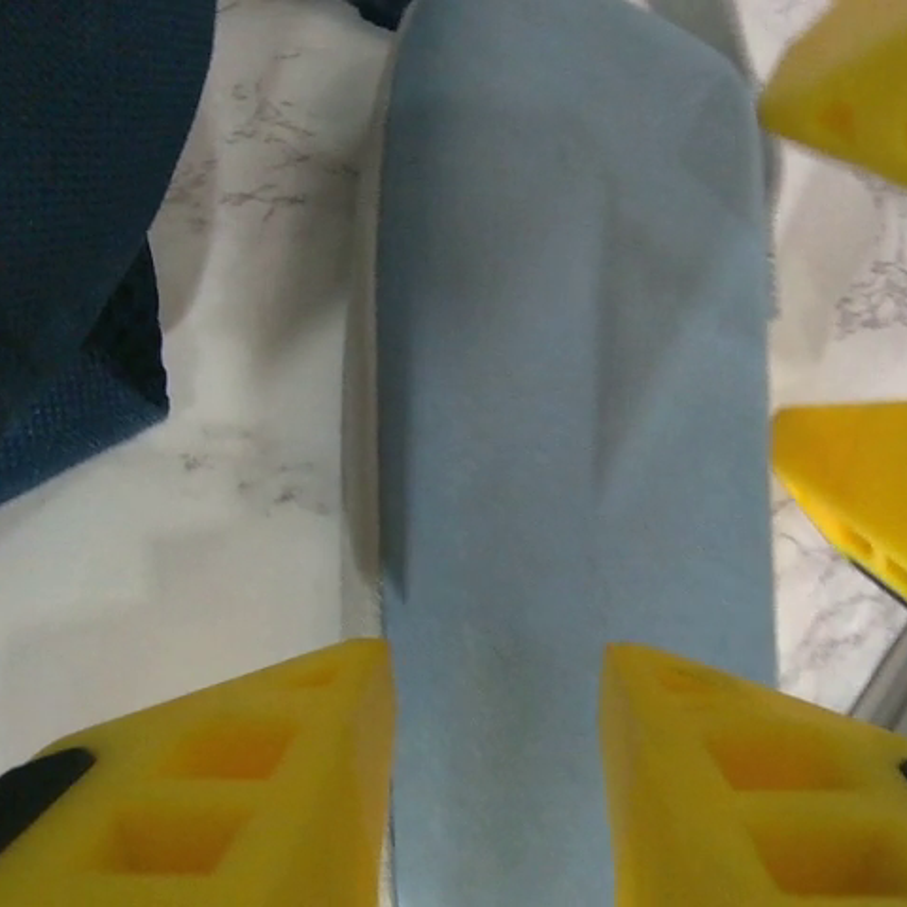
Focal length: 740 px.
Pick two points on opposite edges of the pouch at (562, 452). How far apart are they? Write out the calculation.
Actual size ≈ 7.7 cm
Opposite edges: (346, 455), (766, 450)
Apparent size = √((766 - 346)² + (455 - 450)²) = 420 px
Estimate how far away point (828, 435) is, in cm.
17.3
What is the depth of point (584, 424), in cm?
11.3
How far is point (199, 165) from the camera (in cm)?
11.2
